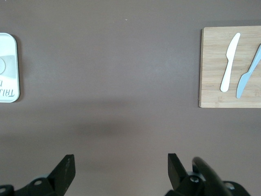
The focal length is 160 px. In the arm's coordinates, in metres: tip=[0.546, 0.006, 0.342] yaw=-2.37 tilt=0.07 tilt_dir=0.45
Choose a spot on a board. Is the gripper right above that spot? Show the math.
Board: at (212, 65)
Going straight down, the gripper lands at: (134, 107)
Gap right in the image ≈ 0.234 m
Gap up in the image ≈ 0.126 m
Image right, in the arm's axes = (cos(yaw), sin(yaw)) = (cos(-2.37), sin(-2.37)) = (-0.717, -0.697)
Image up, in the arm's axes = (-sin(yaw), cos(yaw)) = (0.697, -0.717)
Move = gap right * image right + gap up * image up = 0.234 * (-0.717, -0.697) + 0.126 * (0.697, -0.717) = (-0.080, -0.253) m
Goal = tip + move = (0.546, 0.006) + (-0.080, -0.253) = (0.466, -0.247) m
Length of the move = sqrt((-0.080)^2 + (-0.253)^2) = 0.265 m
Lined up (within 0.02 m)? 0.265 >= 0.02, so no
